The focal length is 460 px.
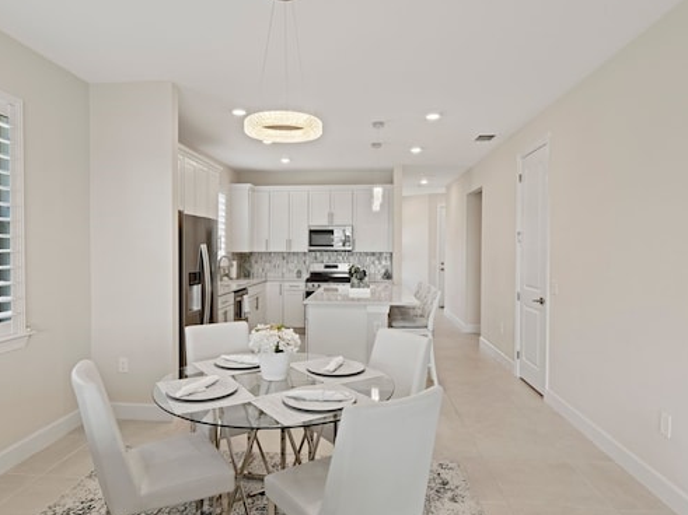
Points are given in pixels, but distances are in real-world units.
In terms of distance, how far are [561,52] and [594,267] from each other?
1.52 m

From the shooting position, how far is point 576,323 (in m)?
3.70

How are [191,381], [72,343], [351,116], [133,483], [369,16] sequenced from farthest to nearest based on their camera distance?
1. [351,116]
2. [72,343]
3. [369,16]
4. [191,381]
5. [133,483]

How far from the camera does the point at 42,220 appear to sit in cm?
311

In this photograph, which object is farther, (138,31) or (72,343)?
(72,343)

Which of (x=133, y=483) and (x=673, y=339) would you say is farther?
(x=673, y=339)

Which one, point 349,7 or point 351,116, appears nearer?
point 349,7

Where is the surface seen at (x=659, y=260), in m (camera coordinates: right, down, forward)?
(1.79, 0.02, 2.70)

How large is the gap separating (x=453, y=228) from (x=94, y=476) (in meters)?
7.21

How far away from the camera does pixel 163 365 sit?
3650 millimetres

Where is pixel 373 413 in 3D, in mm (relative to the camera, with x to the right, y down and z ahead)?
(92, 498, 1467)

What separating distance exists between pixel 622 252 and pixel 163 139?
11.2 feet

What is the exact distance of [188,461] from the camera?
1.99 meters

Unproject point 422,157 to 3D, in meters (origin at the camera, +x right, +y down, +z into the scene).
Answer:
(1.08, -1.39, 6.42)

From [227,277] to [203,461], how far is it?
16.2ft

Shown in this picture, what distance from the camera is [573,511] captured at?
8.18ft

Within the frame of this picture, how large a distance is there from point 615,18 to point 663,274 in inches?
58.2

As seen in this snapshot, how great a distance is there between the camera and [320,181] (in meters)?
7.62

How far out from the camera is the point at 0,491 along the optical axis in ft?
8.31

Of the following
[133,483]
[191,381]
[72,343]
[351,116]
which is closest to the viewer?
[133,483]

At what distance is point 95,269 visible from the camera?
3652 mm

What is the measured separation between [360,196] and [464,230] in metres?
1.93

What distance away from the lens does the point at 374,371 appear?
2.47 metres
